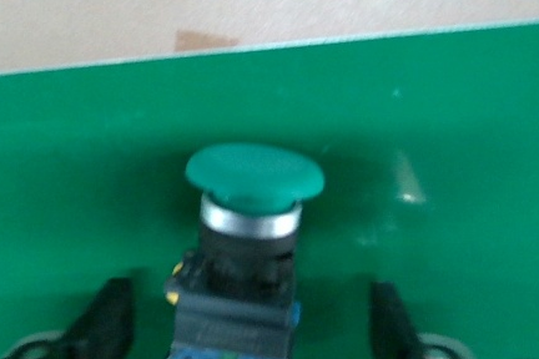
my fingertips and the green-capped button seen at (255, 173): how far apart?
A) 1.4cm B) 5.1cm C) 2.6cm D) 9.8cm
B
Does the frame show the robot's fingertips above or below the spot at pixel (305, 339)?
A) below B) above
B
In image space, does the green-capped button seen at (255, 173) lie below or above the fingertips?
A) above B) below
A
